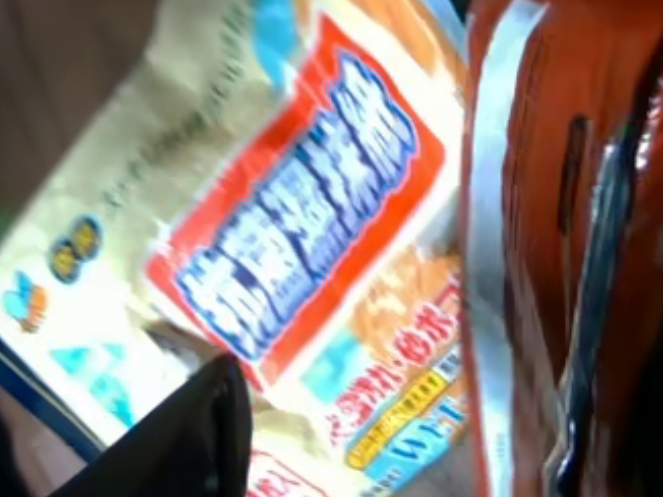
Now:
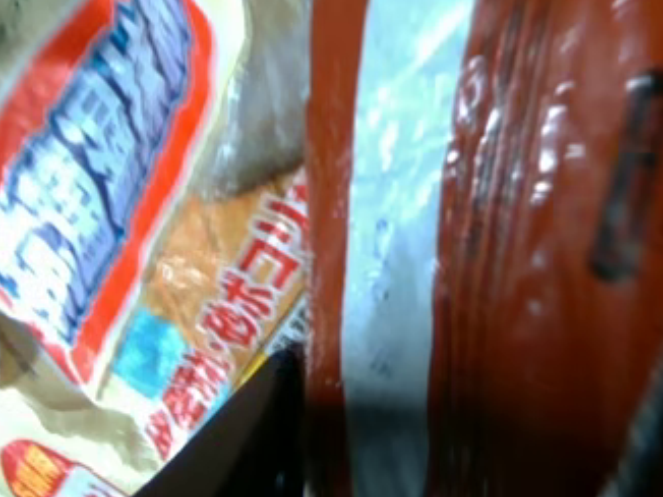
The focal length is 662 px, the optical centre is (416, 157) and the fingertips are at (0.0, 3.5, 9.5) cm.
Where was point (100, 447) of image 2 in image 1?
[282, 438]
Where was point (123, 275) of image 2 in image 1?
[322, 308]
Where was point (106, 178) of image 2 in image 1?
[300, 235]
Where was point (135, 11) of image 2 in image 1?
[337, 118]
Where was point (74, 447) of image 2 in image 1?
[260, 439]
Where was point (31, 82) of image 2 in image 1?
[243, 164]
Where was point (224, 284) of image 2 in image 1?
[419, 315]
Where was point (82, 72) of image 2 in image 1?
[283, 158]
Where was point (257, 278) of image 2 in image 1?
[444, 311]
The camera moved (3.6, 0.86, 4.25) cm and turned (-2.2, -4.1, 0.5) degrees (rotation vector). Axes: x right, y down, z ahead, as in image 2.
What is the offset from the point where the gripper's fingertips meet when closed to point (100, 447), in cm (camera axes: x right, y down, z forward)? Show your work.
In image 1: (282, 438)
Lens distortion: small
Corrected for the turn = (282, 438) rotated by (2.2, 4.1, -0.5) degrees = (335, 406)
Parallax in x = 335 - 100 = 235 px
Pixels from centre = 335 - 416 = -81 px
Depth = (focal length · move right - pixels from centre · move ahead) / parallax = (662 · 3.6 - (-81) · 4.25) / 235 = (2383.2 - (-344.25)) / 235 = 2727.45 / 235 = 11.6 cm
Right of the camera = (x - centre x) · depth / focal length = (100 - 416) · 11.6 / 662 = -5.5 cm
Down from the camera = (y - centre y) · depth / focal length = (447 - 157) · 11.6 / 662 = 5.1 cm
From the fingertips = (right, down, depth) - fingertips = (-5.5, 5.1, 11.6) - (0.0, 3.5, 9.5) = (-5.5, 1.6, 2.1) cm
Would closing now pinch that exact spot? no
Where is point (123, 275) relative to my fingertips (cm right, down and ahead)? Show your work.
In image 1: (322, 308)
Lens distortion: small
Corrected for the turn = (322, 308) rotated by (2.2, 4.1, -0.5) degrees = (372, 281)
Parallax in x = 372 - 123 = 249 px
Pixels from centre = 372 - 416 = -44 px
Depth = (focal length · move right - pixels from centre · move ahead) / parallax = (662 · 3.6 - (-44) · 4.25) / 249 = (2383.2 - (-187)) / 249 = 2570.2 / 249 = 10.3 cm
Right of the camera = (x - centre x) · depth / focal length = (123 - 416) · 10.3 / 662 = -4.6 cm
Down from the camera = (y - centre y) · depth / focal length = (275 - 157) · 10.3 / 662 = 1.8 cm
From the fingertips = (right, down, depth) - fingertips = (-4.6, 1.8, 10.3) - (0.0, 3.5, 9.5) = (-4.6, -1.7, 0.8) cm
Would closing now pinch that exact spot? maybe
